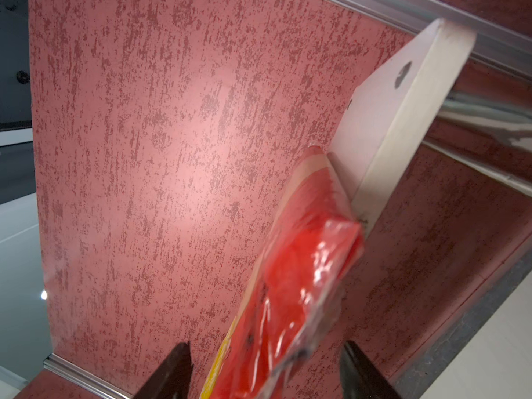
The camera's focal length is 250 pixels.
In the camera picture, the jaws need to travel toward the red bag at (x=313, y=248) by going up.
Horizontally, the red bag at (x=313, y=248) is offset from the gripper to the right.
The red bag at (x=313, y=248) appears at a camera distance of 6.4 centimeters.
